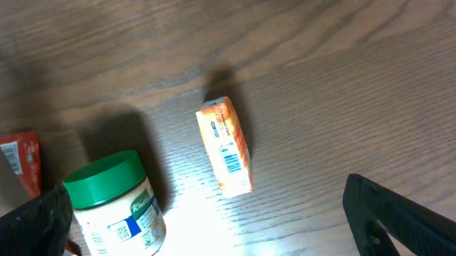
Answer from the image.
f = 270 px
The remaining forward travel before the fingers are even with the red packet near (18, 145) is 14.8 centimetres.
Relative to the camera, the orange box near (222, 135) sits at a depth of 20.6 centimetres.
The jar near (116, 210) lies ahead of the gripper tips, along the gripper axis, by 8.3 centimetres.
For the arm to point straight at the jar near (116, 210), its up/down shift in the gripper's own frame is 9.0 centimetres down.
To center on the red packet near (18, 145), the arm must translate left.
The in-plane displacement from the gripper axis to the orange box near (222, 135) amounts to 1.6 centimetres to the right and 3.5 centimetres down.
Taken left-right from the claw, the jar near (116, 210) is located 6.5 centimetres to the left.
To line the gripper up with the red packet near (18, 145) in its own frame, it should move 17.8 centimetres to the left and 7.3 centimetres down.
